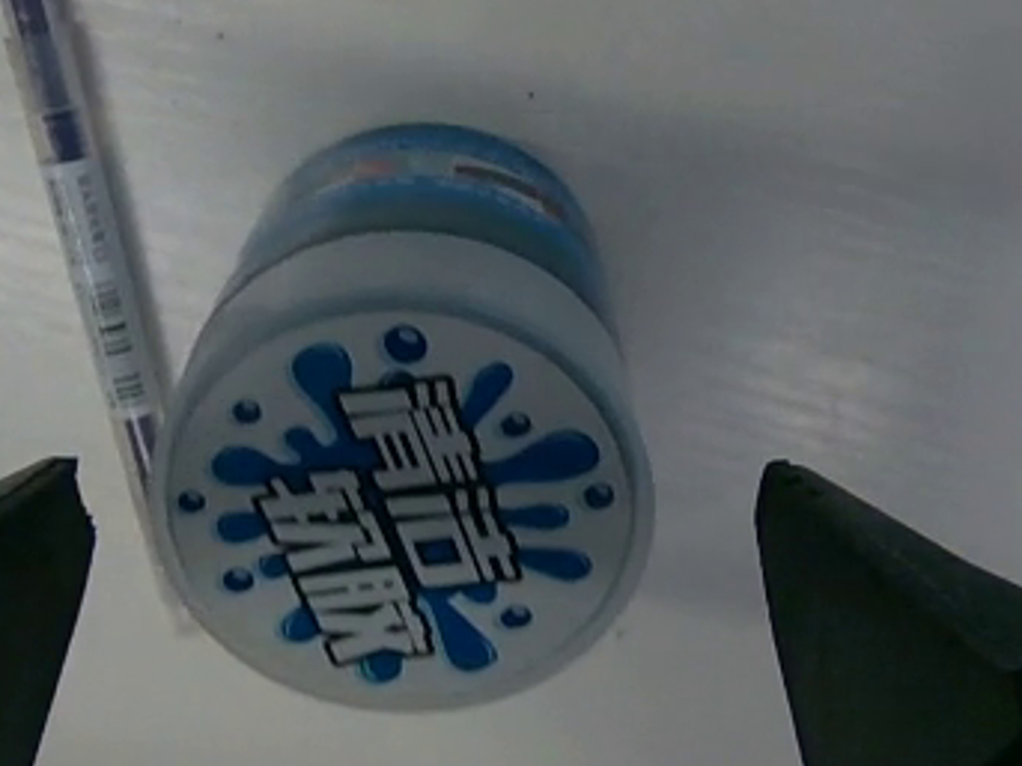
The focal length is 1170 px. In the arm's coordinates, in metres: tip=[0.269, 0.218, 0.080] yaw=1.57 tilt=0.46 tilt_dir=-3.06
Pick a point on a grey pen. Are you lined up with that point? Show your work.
Grey pen: at (90, 225)
Spot straight below the gripper: (418, 493)
Offset right in the picture ~ -0.061 m
Offset up in the picture ~ 0.015 m
Picture right, in the arm's axes = (cos(yaw), sin(yaw)) = (cos(1.57), sin(1.57)) = (0.001, 1.000)
Picture up, in the arm's axes = (-sin(yaw), cos(yaw)) = (-1.000, 0.001)
Move = offset right * picture right + offset up * picture up = -0.061 * (0.001, 1.000) + 0.015 * (-1.000, 0.001) = (-0.015, -0.061) m
Target = tip + move = (0.269, 0.218) + (-0.015, -0.061) = (0.254, 0.157) m
Length of the move = sqrt((-0.015)**2 + (-0.061)**2) = 0.063 m
Lined up (within 0.02 m)? 0.063 >= 0.02, so no
